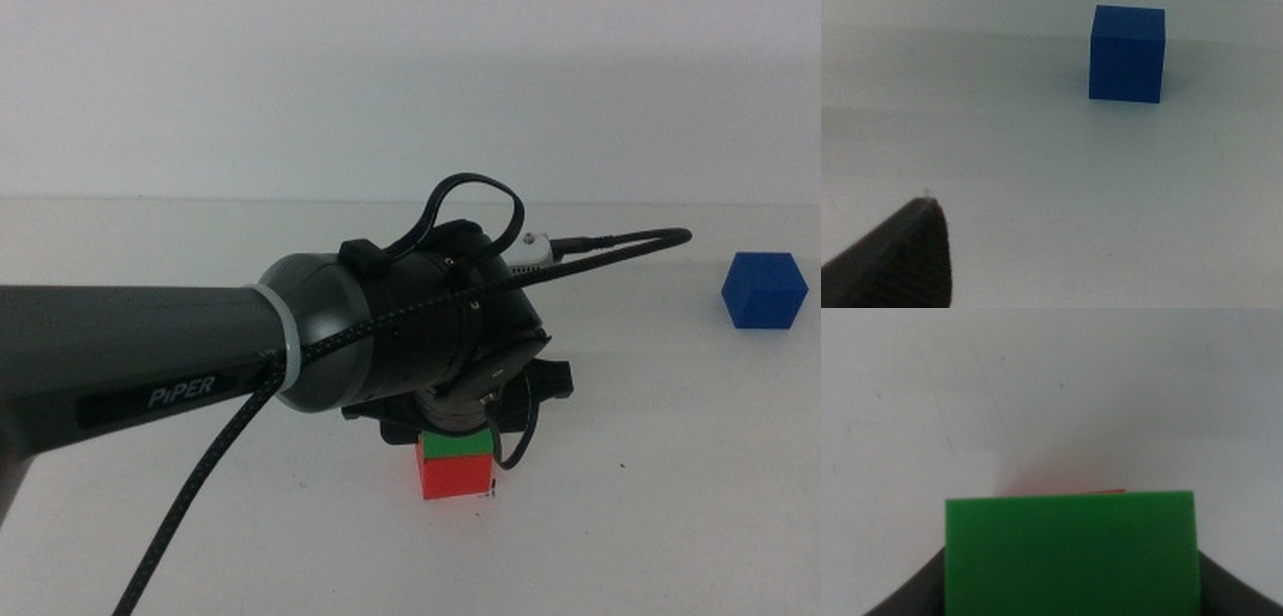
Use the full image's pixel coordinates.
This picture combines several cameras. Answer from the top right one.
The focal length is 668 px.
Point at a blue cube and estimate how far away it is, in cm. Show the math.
Position in the image: (1128, 52)
Edges: (1124, 101), (1130, 8)
Span in the image = √((1130 - 1124)² + (101 - 8)²) = 93 px
Actual span ≈ 6.7 cm
Depth = focal length · actual span / span in the image = 668 · 6.7 / 93 = 48.1 cm
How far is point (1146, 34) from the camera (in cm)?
45.7
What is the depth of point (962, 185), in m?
0.387
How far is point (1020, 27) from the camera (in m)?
0.572
